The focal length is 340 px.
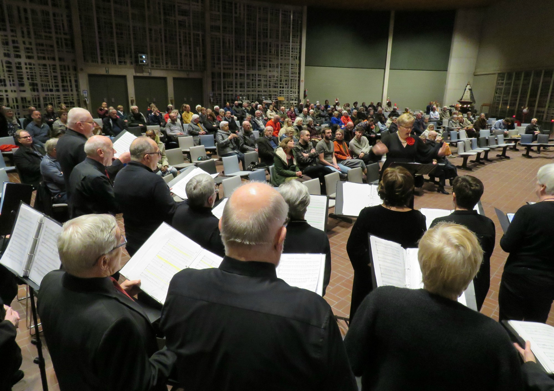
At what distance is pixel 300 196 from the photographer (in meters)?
2.41

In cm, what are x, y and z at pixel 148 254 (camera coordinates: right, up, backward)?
(-77, -35, -204)

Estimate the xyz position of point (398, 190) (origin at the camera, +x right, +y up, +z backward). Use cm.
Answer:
(86, 4, -240)

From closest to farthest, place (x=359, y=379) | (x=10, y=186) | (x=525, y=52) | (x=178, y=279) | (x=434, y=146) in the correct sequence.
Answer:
(x=178, y=279) → (x=359, y=379) → (x=10, y=186) → (x=434, y=146) → (x=525, y=52)

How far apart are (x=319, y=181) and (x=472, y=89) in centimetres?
2000

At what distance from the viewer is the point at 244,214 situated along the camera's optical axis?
1211mm

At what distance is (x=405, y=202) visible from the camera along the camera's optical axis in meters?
2.46

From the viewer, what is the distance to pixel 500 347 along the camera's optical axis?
3.84ft

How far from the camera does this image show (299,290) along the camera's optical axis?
3.65 ft

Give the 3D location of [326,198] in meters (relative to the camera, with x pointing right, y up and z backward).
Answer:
(0.55, -0.04, -3.79)

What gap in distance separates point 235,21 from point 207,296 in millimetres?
17642

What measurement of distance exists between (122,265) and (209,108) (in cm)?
1247

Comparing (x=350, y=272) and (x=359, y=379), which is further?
(x=350, y=272)

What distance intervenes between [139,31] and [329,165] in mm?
11257

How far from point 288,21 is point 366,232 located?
60.8 feet

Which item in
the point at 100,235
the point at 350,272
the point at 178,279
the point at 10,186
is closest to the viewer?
the point at 178,279

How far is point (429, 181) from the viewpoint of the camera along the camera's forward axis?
802 centimetres

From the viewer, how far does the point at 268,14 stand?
1739 cm

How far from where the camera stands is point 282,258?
2.19 meters

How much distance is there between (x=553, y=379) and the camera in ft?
4.44

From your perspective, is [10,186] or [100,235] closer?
[100,235]

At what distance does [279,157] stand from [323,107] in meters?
12.3

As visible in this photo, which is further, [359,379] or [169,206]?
[169,206]
